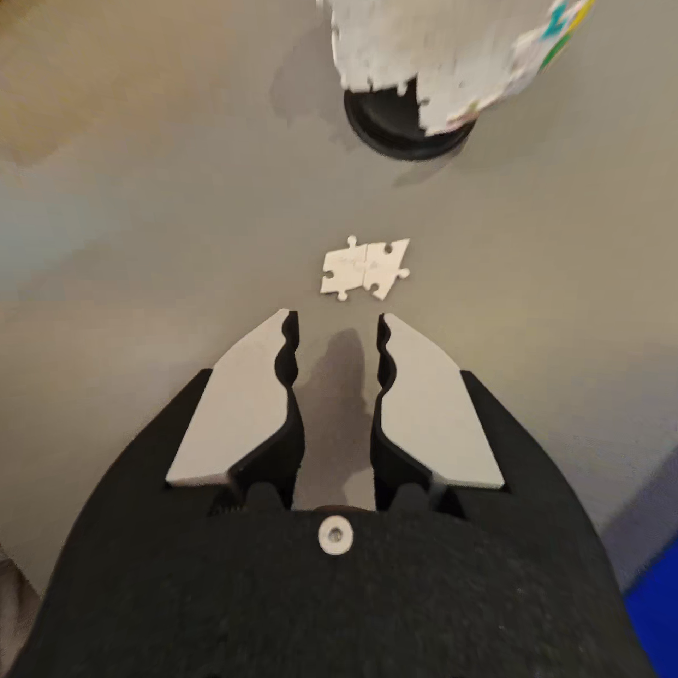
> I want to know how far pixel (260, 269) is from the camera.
18.5 cm
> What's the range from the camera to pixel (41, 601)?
17.1 cm
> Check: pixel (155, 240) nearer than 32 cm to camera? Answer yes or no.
yes
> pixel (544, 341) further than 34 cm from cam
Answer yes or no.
no
